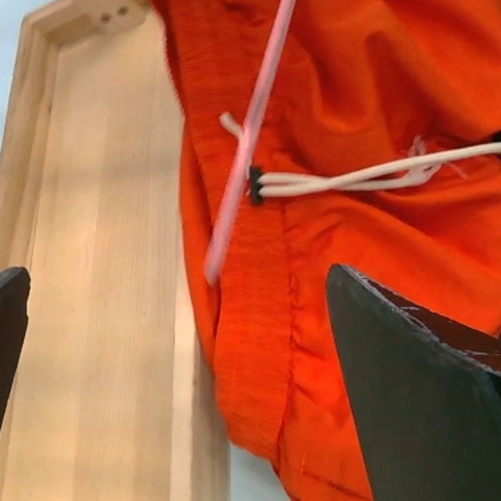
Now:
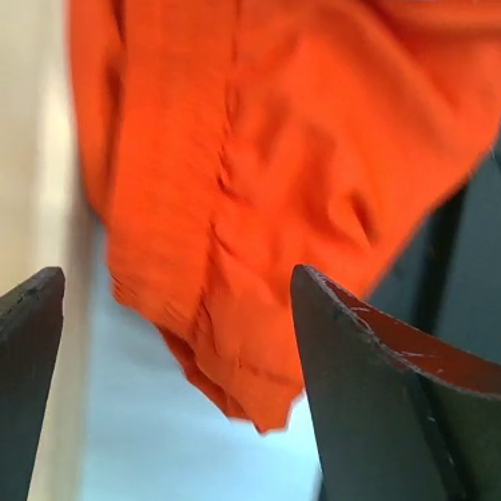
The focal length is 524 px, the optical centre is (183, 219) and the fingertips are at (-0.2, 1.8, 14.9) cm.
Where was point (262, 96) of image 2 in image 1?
[312, 276]
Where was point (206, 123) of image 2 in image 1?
[275, 300]
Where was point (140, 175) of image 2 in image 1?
[232, 341]
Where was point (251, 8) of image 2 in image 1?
[293, 220]
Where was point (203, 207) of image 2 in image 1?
[281, 359]
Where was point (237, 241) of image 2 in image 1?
[309, 383]
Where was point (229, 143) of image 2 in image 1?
[296, 314]
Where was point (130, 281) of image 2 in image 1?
[230, 418]
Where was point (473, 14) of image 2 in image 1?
[465, 187]
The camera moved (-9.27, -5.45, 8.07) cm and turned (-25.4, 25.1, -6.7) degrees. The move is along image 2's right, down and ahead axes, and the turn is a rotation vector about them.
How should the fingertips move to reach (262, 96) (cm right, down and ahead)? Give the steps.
In image 1: (312, 276)
Lens distortion: small
With the camera's turn undone = (312, 276) rotated by (25.4, -25.1, 6.7) degrees = (82, 35)
Shift in x = 82 - 262 = -180 px
Pixels from centre = 82 - 183 = -101 px
Depth = (focal length * move right - pixels from centre * move ahead) / shift = (524 * (-9.27) - (-101) * 8.07) / (-180) = (-4857.48 - (-815.07)) / (-180) = -4042.41 / (-180) = 22.5 cm
Right of the camera = (x - centre x) * depth / focal length = (262 - 183) * 22.5 / 524 = 3.4 cm
Down from the camera = (y - centre y) * depth / focal length = (96 - 219) * 22.5 / 524 = -5.3 cm
From the fingertips = (right, down, depth) - fingertips = (3.4, -5.3, 22.5) - (-0.2, 1.8, 14.9) = (3.6, -7.1, 7.6) cm
Would the fingertips close on that exact spot? no
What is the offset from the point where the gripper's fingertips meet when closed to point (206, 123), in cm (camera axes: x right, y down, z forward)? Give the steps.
In image 1: (275, 300)
Lens distortion: small
With the camera's turn undone = (275, 300) rotated by (25.4, -25.1, 6.7) degrees = (41, 55)
Shift in x = 41 - 206 = -165 px
Pixels from centre = 41 - 183 = -142 px
Depth = (focal length * move right - pixels from centre * move ahead) / shift = (524 * (-9.27) - (-142) * 8.07) / (-165) = (-4857.48 - (-1145.94)) / (-165) = -3711.54 / (-165) = 22.5 cm
Right of the camera = (x - centre x) * depth / focal length = (206 - 183) * 22.5 / 524 = 1.0 cm
Down from the camera = (y - centre y) * depth / focal length = (123 - 219) * 22.5 / 524 = -4.1 cm
From the fingertips = (right, down, depth) - fingertips = (1.0, -4.1, 22.5) - (-0.2, 1.8, 14.9) = (1.2, -5.9, 7.6) cm
Would the fingertips close on that exact spot? no
